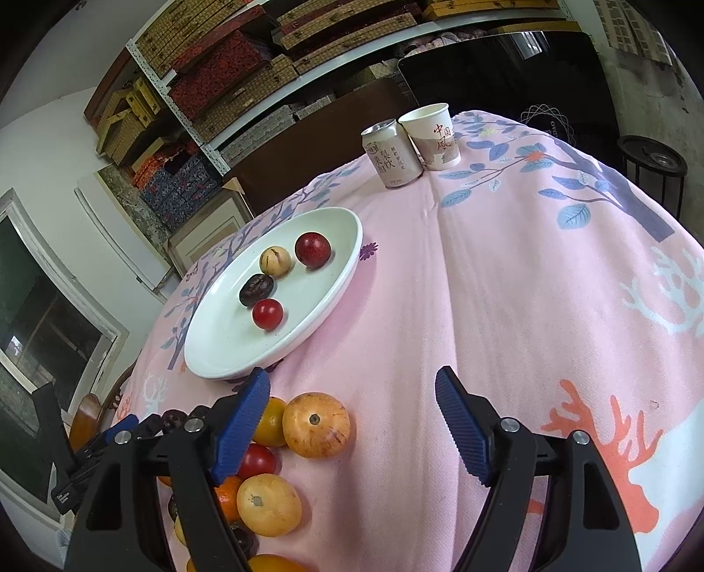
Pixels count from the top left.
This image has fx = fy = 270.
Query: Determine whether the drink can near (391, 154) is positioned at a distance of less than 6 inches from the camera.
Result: No.
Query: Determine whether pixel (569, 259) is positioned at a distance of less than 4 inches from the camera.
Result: No.
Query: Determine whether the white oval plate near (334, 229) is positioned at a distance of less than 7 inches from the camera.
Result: No.
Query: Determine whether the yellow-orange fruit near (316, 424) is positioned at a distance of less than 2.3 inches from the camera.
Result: No.
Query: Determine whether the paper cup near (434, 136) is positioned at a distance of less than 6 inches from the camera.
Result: No.
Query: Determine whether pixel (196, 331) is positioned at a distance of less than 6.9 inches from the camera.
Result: No.
